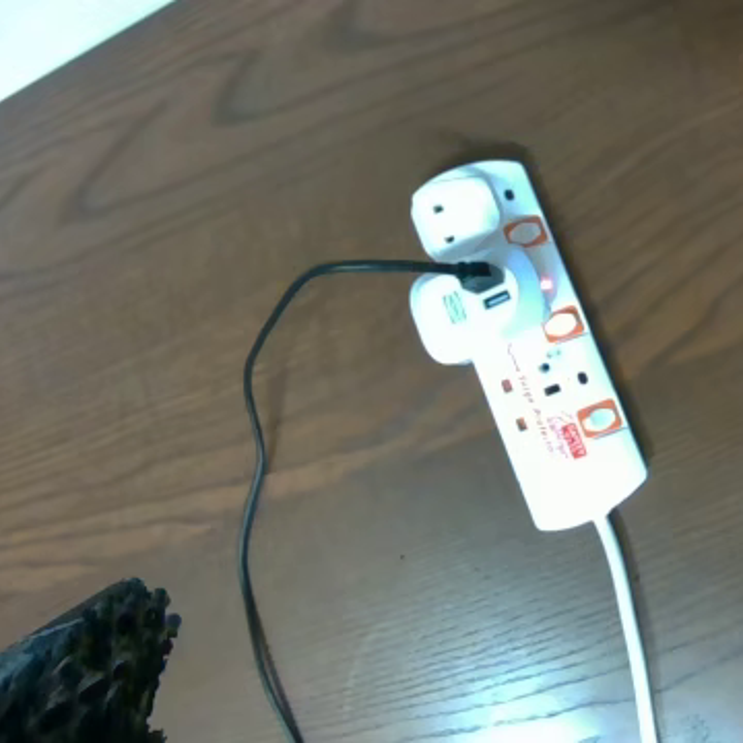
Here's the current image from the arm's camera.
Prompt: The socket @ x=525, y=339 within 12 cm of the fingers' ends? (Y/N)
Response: N

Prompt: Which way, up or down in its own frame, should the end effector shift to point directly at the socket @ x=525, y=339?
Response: down

